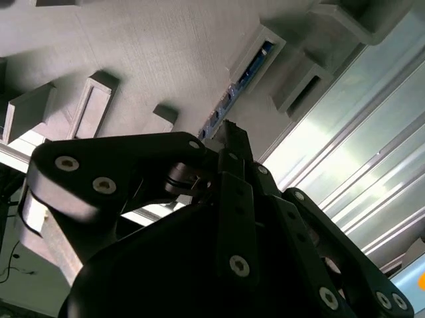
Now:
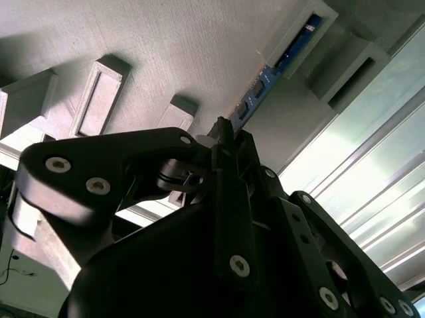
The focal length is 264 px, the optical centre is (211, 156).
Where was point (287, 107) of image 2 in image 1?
[255, 115]
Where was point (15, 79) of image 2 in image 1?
[21, 92]
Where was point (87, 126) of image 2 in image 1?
[83, 132]
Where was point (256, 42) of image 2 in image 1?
[225, 61]
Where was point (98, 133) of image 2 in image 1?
[92, 137]
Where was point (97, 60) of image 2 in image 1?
[90, 76]
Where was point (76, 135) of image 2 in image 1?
[72, 139]
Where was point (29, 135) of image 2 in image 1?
[32, 139]
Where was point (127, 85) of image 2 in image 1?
[116, 96]
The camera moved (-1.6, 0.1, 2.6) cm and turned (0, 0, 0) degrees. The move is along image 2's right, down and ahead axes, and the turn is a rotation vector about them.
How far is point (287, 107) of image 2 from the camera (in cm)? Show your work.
Match in image 1: (255, 115)
Lens distortion: small
Corrected for the turn = (255, 115) rotated by (0, 0, 0) degrees = (255, 115)
Disparity in x = 255 - 287 = -32 px
Pixels from centre = 255 - 211 = 44 px
Depth = (focal length * move right - pixels from centre * move ahead) / disparity = (264 * (-1.6) - 44 * 2.6) / (-32) = (-422.4 - 114.4) / (-32) = -536.8 / (-32) = 16.8 cm
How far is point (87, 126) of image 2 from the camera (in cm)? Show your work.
Match in image 1: (83, 132)
Lens distortion: small
Corrected for the turn = (83, 132) rotated by (0, 0, 0) degrees = (83, 132)
Disparity in y = 132 - 126 = 6 px, too small to triangulate
Depth ~ 17.0 cm
